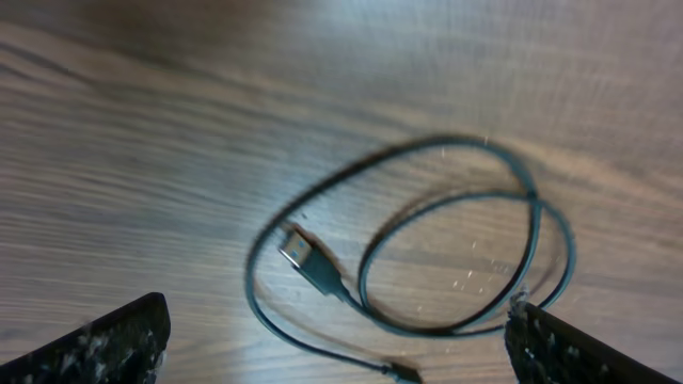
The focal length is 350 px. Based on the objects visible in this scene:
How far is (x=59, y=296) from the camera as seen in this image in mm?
176

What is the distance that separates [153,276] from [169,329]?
0.302 ft

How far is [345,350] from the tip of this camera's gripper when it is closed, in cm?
15.6

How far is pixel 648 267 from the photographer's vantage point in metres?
0.22

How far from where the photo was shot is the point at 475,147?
0.508 ft

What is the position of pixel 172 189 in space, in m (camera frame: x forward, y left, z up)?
(0.149, 0.073, 0.002)

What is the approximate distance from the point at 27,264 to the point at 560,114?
254 millimetres

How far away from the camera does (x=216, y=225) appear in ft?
0.53

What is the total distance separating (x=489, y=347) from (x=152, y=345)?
0.24m

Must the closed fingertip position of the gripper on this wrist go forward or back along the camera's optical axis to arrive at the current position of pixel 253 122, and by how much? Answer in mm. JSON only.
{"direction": "forward", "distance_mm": 41}

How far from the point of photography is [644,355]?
28.9 centimetres

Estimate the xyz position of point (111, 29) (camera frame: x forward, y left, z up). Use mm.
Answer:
(113, 76, 54)

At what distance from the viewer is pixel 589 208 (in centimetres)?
18.4

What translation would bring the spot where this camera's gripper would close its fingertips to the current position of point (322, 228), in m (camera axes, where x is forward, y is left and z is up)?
(0.075, 0.009, 0.016)

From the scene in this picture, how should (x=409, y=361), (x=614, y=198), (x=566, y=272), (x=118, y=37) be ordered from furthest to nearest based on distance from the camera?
(x=409, y=361)
(x=566, y=272)
(x=614, y=198)
(x=118, y=37)

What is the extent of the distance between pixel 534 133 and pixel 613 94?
0.04 m

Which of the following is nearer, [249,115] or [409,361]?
[249,115]

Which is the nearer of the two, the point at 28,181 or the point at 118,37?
the point at 118,37

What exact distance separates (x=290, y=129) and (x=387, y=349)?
0.569 ft

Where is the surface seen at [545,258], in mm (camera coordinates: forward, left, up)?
(204, -120, -39)

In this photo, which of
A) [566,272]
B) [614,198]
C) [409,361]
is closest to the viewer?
[614,198]

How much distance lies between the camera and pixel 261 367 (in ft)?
0.77

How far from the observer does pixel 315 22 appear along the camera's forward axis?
119 millimetres

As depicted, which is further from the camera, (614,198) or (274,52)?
(614,198)

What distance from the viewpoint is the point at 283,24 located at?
118mm

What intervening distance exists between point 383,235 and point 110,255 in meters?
0.13

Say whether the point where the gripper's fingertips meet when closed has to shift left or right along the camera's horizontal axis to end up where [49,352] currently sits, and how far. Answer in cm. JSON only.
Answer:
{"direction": "left", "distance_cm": 5.1}
